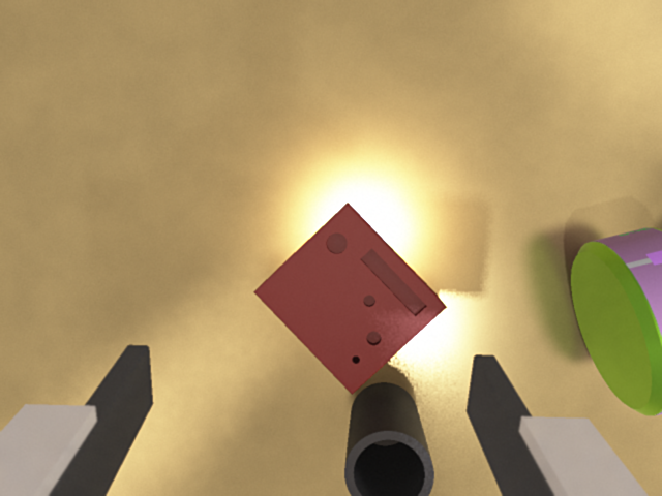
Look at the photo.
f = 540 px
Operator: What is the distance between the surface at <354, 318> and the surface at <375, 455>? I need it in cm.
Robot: 8.0 cm.
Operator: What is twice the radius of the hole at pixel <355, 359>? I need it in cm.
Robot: 0.4 cm.
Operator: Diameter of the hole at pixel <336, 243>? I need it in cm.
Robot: 1.1 cm.
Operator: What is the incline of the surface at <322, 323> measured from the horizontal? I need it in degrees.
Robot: 0°.
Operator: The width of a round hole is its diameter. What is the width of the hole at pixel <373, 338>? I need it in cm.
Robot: 0.8 cm.
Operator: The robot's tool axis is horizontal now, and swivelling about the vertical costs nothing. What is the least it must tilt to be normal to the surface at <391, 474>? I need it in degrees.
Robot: 1°.
